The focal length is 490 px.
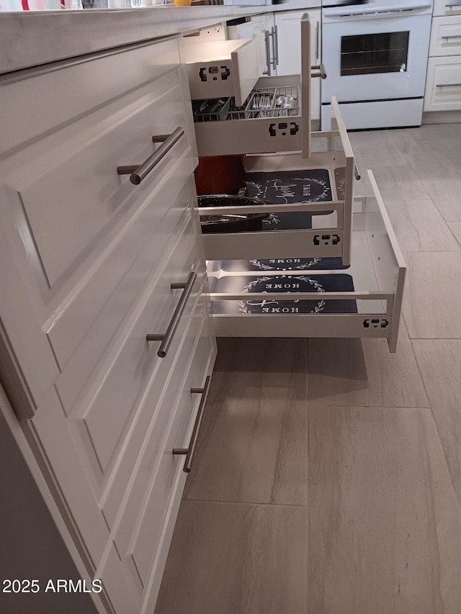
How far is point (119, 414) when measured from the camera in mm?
645

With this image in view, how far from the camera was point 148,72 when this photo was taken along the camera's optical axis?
75 cm

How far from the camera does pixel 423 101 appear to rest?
144 inches

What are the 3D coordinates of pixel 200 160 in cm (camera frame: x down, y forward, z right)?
(-47, 158, -10)

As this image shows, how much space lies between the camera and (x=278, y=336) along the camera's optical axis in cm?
136

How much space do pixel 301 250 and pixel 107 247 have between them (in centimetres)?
71

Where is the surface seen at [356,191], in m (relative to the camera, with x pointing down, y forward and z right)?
(-0.60, 2.54, 0.65)

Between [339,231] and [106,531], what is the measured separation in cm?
86

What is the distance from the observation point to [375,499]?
1081 mm

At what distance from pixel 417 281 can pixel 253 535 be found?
1.17 m

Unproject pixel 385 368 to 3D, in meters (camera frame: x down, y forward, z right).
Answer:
(0.18, 1.45, 0.45)

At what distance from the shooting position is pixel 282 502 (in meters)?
1.09

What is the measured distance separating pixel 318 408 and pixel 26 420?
1.00 meters

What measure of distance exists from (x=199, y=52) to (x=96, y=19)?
3.13 feet

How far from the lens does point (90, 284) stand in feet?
1.81

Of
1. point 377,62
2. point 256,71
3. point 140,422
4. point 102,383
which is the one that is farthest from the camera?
point 377,62

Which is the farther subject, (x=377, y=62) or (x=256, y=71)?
(x=377, y=62)

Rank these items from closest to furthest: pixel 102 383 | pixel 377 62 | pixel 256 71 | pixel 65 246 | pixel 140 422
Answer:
1. pixel 65 246
2. pixel 102 383
3. pixel 140 422
4. pixel 256 71
5. pixel 377 62

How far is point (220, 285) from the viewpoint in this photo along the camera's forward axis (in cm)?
157

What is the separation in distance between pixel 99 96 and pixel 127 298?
0.25 metres

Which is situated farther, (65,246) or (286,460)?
(286,460)

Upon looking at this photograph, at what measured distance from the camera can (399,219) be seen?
2.33m

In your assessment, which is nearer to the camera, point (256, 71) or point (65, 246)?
point (65, 246)
